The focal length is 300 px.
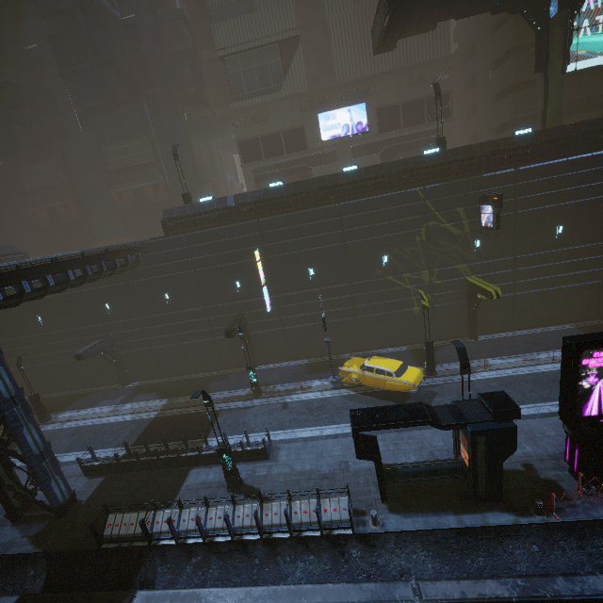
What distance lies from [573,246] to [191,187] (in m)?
37.7

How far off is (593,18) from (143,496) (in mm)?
48228

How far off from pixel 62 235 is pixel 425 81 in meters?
46.7

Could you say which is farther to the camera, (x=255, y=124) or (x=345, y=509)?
(x=255, y=124)

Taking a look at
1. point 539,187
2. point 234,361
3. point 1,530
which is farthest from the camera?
point 234,361

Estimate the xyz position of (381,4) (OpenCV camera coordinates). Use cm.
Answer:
(522, -1950, 1978)

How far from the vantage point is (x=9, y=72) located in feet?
106

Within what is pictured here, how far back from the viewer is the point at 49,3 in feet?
96.9

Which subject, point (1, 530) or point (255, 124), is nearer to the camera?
point (1, 530)

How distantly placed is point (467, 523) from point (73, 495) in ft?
59.4

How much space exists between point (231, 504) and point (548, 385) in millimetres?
17851

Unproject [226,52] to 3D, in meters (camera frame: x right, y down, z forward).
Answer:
(-8.07, -26.86, 32.50)

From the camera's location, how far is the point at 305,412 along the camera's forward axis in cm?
1884

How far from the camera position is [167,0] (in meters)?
37.1

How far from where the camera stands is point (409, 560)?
35.6 feet

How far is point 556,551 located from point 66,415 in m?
30.8

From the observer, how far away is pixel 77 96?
32.4 m

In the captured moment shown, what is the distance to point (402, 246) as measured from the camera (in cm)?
2250

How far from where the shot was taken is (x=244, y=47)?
32250mm

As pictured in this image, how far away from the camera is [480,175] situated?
67.6 ft

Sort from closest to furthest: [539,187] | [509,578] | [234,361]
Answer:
1. [509,578]
2. [539,187]
3. [234,361]

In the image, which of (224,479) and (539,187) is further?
(539,187)

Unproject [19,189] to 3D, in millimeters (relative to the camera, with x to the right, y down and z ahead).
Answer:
(-35536, -14060, 37969)
